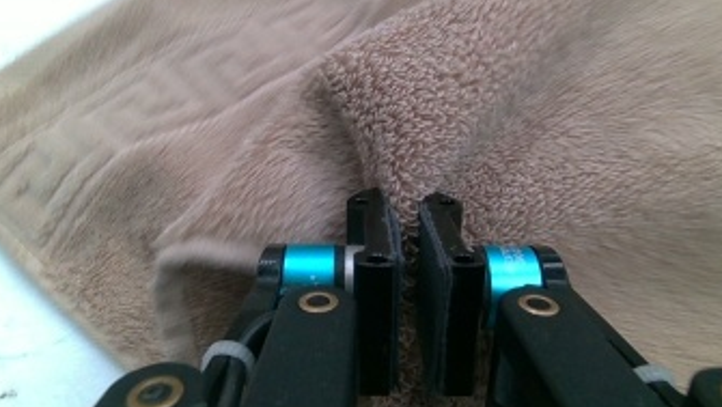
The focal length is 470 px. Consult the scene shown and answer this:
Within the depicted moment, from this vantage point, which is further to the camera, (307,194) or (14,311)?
(14,311)

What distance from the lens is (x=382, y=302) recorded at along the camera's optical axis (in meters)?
0.081

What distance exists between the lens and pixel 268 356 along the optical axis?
0.060 meters

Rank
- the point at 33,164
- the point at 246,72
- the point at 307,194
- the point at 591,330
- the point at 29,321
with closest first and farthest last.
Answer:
the point at 591,330
the point at 307,194
the point at 29,321
the point at 33,164
the point at 246,72

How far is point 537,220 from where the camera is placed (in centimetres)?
14.4

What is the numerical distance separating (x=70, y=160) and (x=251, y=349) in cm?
15.7

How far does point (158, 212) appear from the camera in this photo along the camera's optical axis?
0.173 meters

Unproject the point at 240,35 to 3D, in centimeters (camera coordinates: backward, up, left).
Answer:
(-22.4, 8.1, 5.8)

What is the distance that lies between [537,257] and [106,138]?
0.579ft

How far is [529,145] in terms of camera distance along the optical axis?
15.9 centimetres

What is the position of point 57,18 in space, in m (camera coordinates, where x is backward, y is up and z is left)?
(-0.226, 0.091, 0.149)

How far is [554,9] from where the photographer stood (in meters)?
0.164

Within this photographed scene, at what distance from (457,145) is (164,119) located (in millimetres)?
127

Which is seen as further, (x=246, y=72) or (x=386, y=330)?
(x=246, y=72)

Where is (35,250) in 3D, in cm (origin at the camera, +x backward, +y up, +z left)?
(-16.4, -1.7, 11.7)

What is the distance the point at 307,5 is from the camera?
23.7cm

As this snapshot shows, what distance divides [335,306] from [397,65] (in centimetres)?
8.8

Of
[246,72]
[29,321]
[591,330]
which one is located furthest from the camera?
[246,72]

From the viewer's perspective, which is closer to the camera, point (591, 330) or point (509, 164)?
point (591, 330)

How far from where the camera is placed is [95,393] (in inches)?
5.57

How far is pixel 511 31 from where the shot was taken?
0.507 feet

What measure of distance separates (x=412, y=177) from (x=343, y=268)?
0.160 feet

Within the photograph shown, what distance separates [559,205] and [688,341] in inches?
2.17
